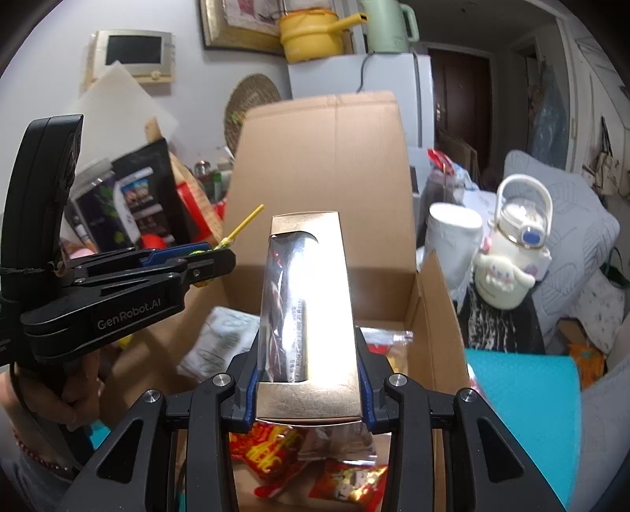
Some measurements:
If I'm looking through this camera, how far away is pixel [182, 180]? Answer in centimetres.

27.7 centimetres

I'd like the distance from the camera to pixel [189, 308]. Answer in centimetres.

23.1 centimetres

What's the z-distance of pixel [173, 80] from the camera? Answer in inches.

14.6 inches

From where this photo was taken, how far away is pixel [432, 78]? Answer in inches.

20.5 inches

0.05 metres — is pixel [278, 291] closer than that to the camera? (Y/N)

N

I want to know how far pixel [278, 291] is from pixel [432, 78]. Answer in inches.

33.3 inches

